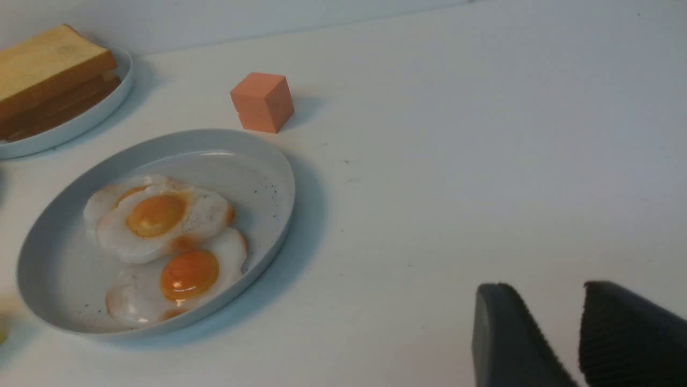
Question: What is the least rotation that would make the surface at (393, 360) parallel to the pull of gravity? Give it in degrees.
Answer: 90

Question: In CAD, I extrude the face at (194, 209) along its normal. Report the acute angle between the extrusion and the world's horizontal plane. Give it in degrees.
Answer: 80

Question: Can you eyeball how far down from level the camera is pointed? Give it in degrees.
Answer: 43

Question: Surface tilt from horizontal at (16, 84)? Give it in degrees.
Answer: 4

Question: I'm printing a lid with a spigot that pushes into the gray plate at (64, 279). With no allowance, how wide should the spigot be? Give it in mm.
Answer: 176

